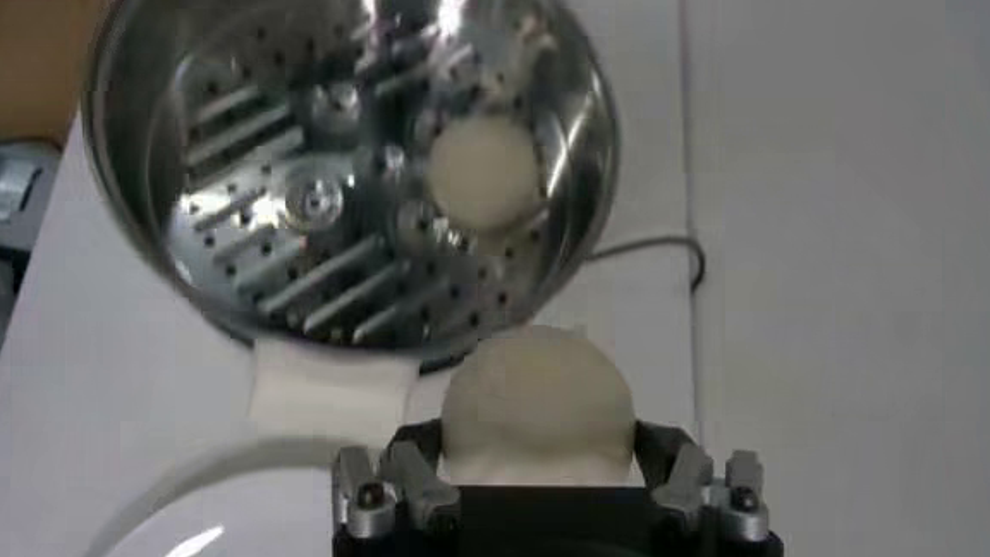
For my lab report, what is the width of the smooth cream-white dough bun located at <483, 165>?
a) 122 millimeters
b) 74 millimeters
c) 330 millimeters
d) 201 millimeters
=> b)
